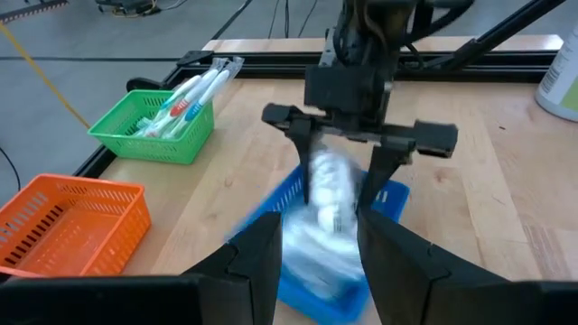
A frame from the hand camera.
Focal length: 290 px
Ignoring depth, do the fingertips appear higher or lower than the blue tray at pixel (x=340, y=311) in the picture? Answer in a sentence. In the picture, the fingertips appear higher than the blue tray at pixel (x=340, y=311).
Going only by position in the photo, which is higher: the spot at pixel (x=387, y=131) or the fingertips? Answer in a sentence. The spot at pixel (x=387, y=131) is higher in the photo.
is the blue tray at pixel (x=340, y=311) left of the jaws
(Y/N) N.
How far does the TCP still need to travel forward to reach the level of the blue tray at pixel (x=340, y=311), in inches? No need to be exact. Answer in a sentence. In the gripper's forward direction, the gap from the tips to the blue tray at pixel (x=340, y=311) measures 3 inches.
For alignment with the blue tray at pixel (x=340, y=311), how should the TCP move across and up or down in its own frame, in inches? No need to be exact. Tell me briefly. It's 1 inch right and 5 inches down.
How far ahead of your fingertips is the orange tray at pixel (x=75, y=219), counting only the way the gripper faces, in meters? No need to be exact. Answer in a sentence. Counting only the direction the gripper points, the orange tray at pixel (x=75, y=219) is ahead of the jaw tips by 0.22 meters.
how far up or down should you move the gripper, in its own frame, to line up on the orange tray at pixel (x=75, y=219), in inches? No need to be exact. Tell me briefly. Move the gripper 5 inches down.
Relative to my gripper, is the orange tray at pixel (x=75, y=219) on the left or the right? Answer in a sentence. In the photo, the orange tray at pixel (x=75, y=219) is found to the left of the gripper.
